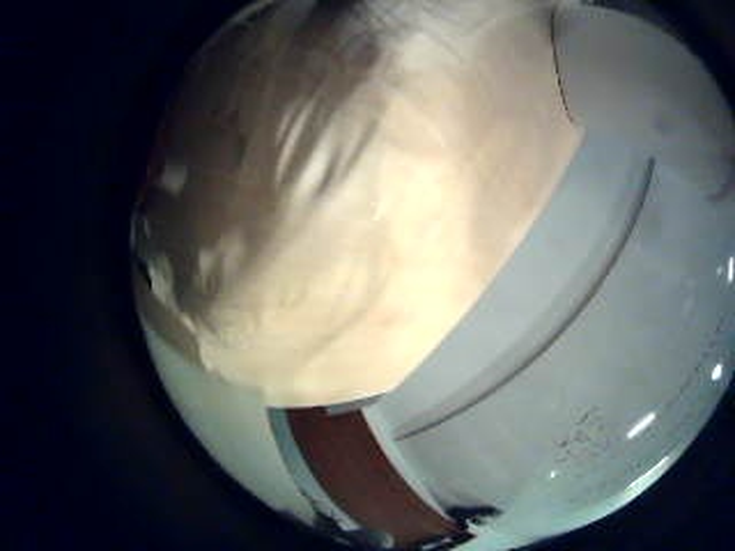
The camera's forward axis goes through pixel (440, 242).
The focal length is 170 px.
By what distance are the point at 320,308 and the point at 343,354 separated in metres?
0.080

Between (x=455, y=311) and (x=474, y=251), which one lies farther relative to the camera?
(x=455, y=311)

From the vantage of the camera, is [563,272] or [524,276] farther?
[524,276]

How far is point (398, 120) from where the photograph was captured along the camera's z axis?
69mm

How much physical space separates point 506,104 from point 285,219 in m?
0.148

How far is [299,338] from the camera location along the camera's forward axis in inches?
3.92

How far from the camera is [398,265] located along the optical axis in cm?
11.9

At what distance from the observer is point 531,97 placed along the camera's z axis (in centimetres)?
9.9

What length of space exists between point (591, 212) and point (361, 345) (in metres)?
0.742

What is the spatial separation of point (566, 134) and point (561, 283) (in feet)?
1.755

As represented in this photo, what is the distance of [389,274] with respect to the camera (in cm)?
11.8

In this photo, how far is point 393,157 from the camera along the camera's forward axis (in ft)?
0.257

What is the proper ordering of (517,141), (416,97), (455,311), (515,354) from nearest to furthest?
1. (416,97)
2. (517,141)
3. (455,311)
4. (515,354)

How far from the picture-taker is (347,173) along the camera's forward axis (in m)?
0.070

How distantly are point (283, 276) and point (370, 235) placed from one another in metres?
0.057

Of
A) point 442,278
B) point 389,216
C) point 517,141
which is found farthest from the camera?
point 442,278

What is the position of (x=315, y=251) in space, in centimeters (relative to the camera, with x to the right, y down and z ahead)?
(-6.7, 0.5, 8.0)

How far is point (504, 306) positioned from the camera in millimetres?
634

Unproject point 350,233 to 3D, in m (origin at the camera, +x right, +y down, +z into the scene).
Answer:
(-0.049, -0.005, 0.087)

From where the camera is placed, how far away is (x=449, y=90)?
72 mm

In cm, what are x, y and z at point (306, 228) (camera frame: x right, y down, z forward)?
(-6.6, -0.7, 7.1)

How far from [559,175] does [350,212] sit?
240 millimetres

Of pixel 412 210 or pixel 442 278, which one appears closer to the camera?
pixel 412 210
